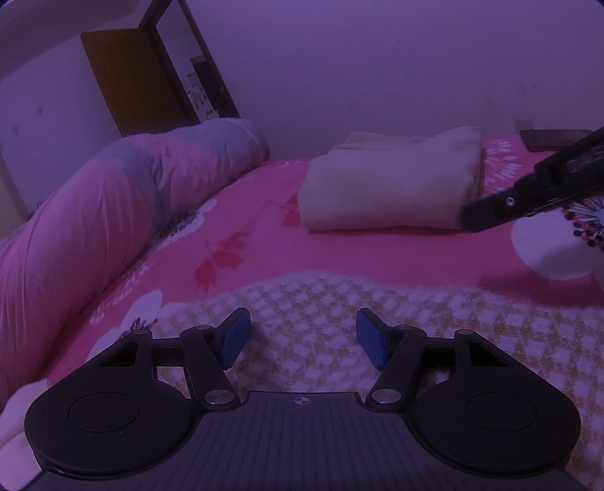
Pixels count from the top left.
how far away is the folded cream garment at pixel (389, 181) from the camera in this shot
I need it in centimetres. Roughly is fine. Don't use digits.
Thirty centimetres

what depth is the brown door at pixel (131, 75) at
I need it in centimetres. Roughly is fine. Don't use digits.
One hundred sixty-seven centimetres

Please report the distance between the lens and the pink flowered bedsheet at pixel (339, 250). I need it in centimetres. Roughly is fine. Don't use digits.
Thirty-three centimetres

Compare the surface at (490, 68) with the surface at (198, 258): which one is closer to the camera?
The surface at (198, 258)

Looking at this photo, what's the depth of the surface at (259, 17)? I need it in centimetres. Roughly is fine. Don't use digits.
One hundred eighteen centimetres

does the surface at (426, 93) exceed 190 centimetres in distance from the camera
No

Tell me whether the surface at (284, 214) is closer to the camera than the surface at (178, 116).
Yes

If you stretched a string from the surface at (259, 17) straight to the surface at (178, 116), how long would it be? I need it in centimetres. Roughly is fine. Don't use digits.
One hundred twenty-nine centimetres

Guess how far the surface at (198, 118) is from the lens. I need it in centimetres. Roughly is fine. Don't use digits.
Two hundred thirty-four centimetres

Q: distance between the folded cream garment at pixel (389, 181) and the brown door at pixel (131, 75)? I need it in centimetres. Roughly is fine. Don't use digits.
Two hundred forty centimetres

